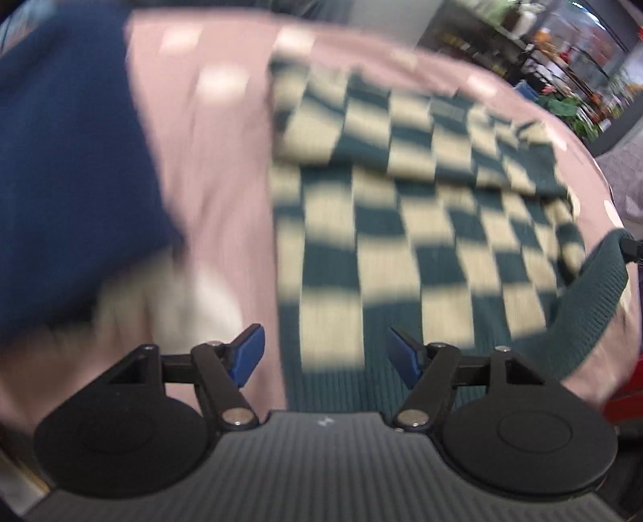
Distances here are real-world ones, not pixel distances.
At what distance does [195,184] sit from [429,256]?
0.719 feet

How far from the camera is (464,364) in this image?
0.09 meters

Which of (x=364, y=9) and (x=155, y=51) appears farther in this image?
(x=364, y=9)

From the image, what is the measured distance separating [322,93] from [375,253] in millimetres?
190

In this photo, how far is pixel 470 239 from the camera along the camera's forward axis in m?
0.27

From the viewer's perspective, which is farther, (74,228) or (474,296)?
(474,296)

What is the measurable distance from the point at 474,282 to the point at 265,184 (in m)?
0.21

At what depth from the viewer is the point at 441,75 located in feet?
1.49

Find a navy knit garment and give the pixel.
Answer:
(72,153)

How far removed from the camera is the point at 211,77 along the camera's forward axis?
12.86 inches

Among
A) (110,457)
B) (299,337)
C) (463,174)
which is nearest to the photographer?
(110,457)

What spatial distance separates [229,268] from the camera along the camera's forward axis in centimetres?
21.9

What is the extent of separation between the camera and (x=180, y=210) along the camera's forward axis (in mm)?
230

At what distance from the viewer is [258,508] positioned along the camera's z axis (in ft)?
0.12

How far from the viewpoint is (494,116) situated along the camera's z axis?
40.6cm

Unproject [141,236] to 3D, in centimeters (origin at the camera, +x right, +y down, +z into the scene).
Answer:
(-9.0, -1.1, 12.7)

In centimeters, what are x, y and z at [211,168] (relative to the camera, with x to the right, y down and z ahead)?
(-10.7, -8.5, 25.9)

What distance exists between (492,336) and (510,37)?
1051mm

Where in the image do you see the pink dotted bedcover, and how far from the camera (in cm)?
(217, 169), 26.1 cm
